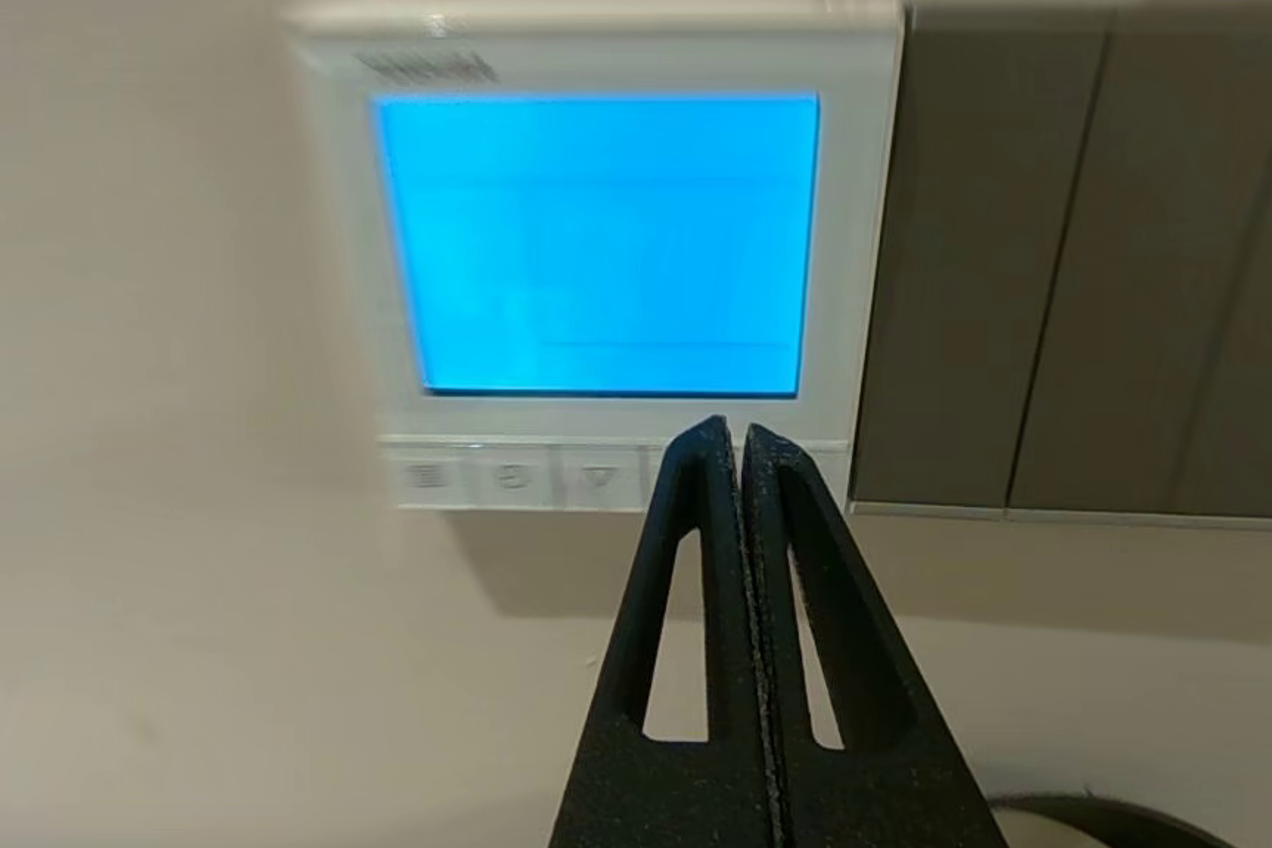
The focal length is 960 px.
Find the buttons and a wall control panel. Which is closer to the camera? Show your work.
Buttons: at (519, 474), depth ≈ 18.0 cm
Wall control panel: at (599, 52), depth ≈ 13.5 cm
Depths: 13.5 < 18.0
Closer to the camera: wall control panel
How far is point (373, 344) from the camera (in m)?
0.165
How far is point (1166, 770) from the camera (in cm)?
24.7
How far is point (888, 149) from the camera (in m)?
0.140
